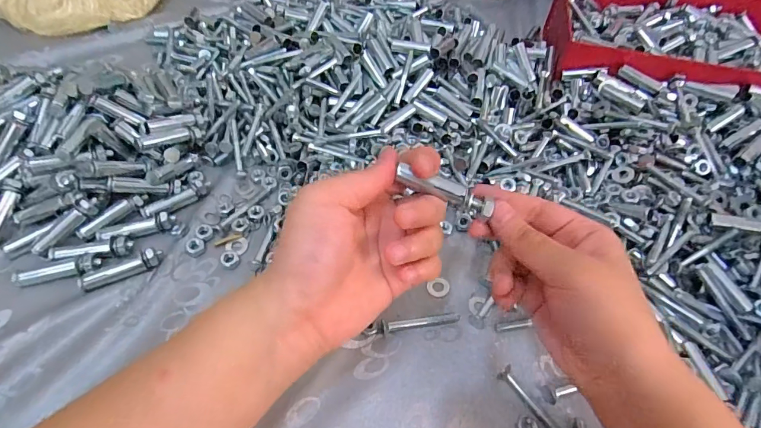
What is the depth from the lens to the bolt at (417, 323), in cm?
29.1
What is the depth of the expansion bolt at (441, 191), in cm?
22.6
